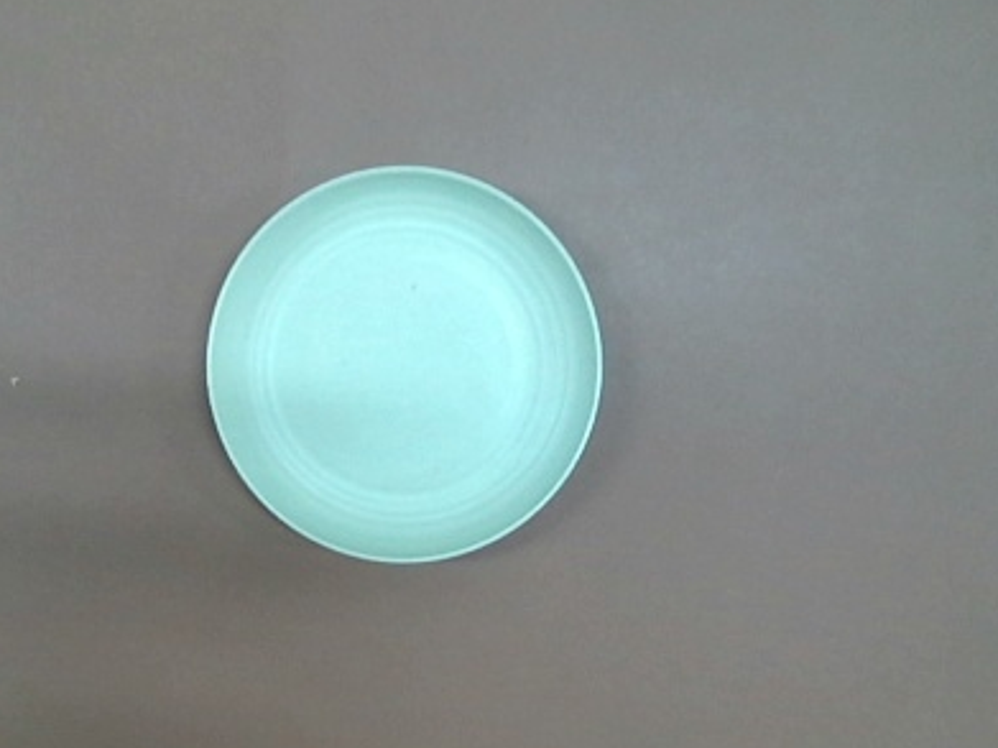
The pale green plate is approximately 22.6 cm in width.
The estimated depth of the pale green plate from the camera is 57.9 cm.
